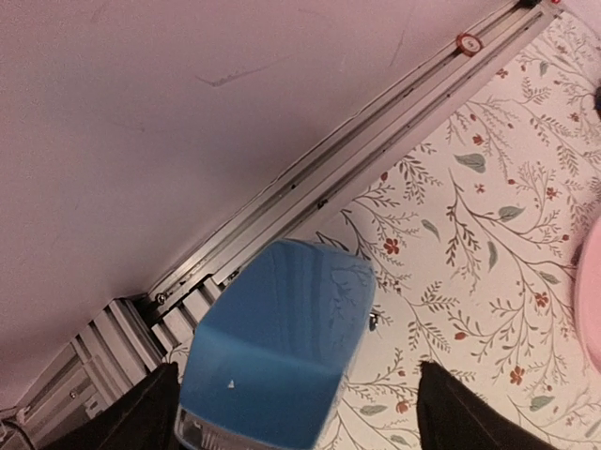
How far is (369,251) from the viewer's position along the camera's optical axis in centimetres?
26.5

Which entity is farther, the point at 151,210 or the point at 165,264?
the point at 165,264

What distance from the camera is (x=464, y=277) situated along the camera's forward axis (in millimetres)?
252

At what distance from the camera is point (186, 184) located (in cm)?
22.6

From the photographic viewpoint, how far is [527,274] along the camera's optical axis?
24.4 centimetres

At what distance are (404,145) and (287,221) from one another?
13.1 centimetres

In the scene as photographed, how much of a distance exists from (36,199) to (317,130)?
247 millimetres

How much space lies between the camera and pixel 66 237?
167 millimetres

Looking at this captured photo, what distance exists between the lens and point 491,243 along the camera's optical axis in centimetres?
25.4

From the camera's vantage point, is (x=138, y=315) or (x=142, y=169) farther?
(x=138, y=315)

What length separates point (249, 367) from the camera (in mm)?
69

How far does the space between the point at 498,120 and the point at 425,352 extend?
0.237m

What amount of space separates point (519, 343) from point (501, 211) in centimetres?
12.6

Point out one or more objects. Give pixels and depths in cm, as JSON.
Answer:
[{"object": "aluminium rail", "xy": [376, 141], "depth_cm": 30.6}, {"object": "metronome", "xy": [277, 348], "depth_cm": 7.2}]

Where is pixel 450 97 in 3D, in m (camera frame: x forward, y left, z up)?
(0.292, -0.159, 0.129)

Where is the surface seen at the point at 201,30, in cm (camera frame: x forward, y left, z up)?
(12.5, 4.4, 8.8)

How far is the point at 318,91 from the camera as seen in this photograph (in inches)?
9.71

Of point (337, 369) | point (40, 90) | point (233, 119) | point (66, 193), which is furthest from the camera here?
point (233, 119)
